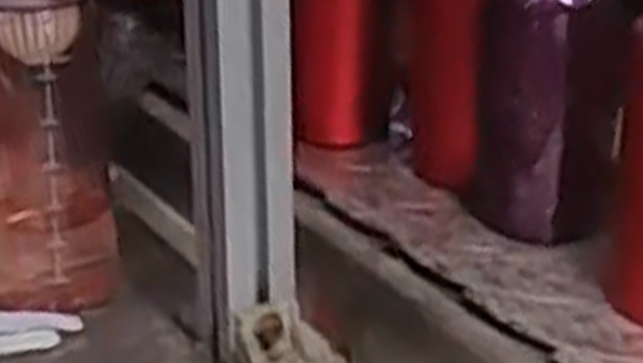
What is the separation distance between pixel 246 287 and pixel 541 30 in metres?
0.23

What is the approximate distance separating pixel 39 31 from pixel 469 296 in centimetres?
27.9

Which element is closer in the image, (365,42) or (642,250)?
(642,250)

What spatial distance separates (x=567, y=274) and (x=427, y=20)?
0.24m

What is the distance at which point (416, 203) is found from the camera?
855mm

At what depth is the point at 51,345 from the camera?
732 mm

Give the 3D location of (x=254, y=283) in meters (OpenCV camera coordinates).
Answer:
(-0.036, 0.054, 0.691)

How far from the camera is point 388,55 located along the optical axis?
98.4 centimetres

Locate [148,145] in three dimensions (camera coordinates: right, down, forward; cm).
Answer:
(-13.8, -2.9, 103.7)

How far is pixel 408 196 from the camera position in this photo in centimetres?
86.4

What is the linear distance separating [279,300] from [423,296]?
8.2cm

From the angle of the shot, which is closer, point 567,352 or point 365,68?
point 567,352

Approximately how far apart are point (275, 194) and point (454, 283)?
4.99 inches

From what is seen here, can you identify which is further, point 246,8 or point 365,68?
point 365,68

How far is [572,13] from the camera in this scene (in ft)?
2.54

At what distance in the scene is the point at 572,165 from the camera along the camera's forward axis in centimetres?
80.2

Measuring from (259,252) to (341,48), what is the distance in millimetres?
290

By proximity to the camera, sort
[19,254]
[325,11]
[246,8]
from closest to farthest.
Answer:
1. [246,8]
2. [19,254]
3. [325,11]

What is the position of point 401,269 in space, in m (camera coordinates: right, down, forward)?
(0.046, 0.051, 0.756)

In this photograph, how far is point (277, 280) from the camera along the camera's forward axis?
2.298 ft

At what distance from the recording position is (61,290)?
2.540 feet

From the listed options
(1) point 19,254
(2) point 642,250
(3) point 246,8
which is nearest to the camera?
(3) point 246,8

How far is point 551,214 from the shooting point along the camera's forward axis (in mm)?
822
